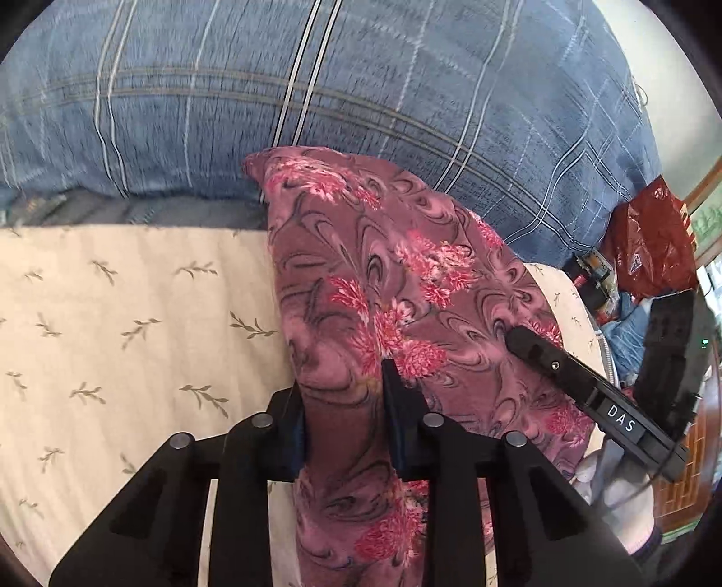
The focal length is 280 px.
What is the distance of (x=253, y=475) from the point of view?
0.06 metres

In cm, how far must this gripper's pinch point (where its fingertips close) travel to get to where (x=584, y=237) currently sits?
53.0

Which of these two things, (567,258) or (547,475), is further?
(567,258)

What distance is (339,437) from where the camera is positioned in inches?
3.57

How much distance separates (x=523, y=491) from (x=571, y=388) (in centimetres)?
14.1

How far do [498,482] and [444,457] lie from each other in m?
0.02

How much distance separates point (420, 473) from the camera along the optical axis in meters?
0.07

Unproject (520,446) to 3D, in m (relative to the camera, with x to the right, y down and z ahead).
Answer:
(0.049, 0.044, 0.062)

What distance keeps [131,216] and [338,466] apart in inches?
9.19

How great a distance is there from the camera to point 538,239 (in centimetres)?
35.6

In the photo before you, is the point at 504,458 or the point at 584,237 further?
the point at 584,237

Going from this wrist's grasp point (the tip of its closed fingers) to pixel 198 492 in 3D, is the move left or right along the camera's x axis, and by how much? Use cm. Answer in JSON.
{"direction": "left", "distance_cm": 4.3}

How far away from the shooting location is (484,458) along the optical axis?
0.207ft

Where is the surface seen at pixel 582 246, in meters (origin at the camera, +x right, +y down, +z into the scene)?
(0.451, -0.099, 0.398)

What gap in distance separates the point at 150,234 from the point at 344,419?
16.3 cm

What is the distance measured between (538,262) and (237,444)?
48.3 cm

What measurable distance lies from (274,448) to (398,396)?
0.05 metres

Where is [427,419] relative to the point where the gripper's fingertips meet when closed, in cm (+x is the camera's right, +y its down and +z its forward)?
(2.3, 0.2, -5.3)

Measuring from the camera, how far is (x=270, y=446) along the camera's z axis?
7.1 cm

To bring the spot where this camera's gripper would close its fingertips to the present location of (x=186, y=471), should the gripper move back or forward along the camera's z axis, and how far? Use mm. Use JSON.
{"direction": "back", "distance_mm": 76}

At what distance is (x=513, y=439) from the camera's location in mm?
65

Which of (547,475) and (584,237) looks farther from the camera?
(584,237)

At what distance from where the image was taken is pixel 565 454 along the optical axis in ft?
0.42

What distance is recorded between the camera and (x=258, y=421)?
77 millimetres

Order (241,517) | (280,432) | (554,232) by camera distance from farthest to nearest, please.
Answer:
(554,232) > (280,432) > (241,517)

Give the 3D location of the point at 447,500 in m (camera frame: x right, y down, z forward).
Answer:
(0.022, 0.046, 0.049)

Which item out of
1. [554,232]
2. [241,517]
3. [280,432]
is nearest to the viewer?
[241,517]
